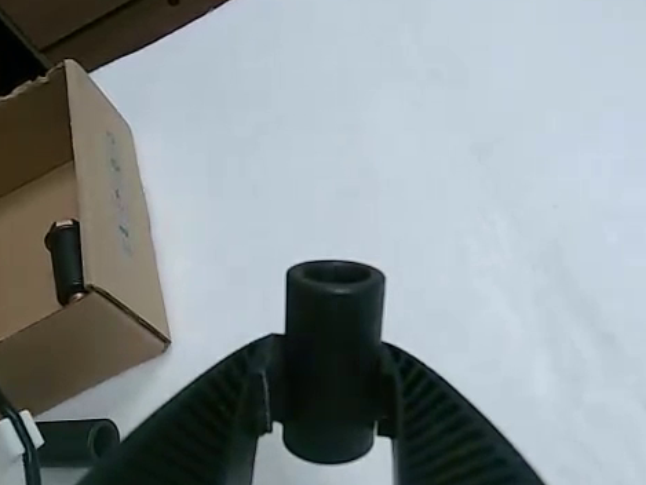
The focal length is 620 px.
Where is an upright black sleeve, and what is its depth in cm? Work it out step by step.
Location: (334, 336)
Endpoints: (329, 261), (329, 463)
Span in pixels = 463 - 261 = 202 px
True span ≈ 4.3 cm
Depth = focal length * true span / span in pixels = 620 * 4.3 / 202 = 13.2 cm
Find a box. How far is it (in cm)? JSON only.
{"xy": [105, 240], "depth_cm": 25.5}
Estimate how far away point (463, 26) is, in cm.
31.8
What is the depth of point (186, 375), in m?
0.261
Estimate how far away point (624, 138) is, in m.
0.254
